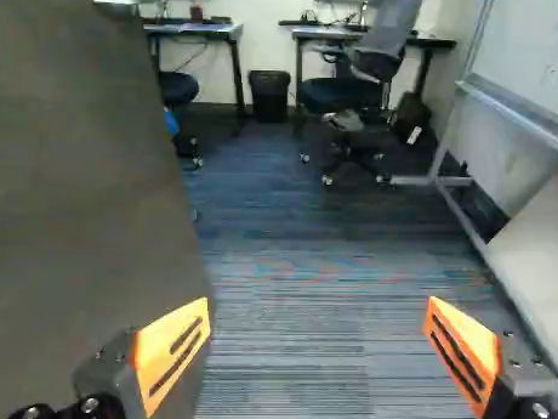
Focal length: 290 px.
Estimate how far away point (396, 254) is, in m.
1.478
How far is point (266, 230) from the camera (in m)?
1.583
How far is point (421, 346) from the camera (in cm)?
110.2
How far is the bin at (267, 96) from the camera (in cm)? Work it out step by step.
True span ≈ 30.9 cm
Endpoints: (252, 96), (286, 96)
Span in the image = 286 - 252 = 34 px
Distance from the camera = focal length × true span / span in the image = 290 × 30.9 / 34 = 263.6 cm
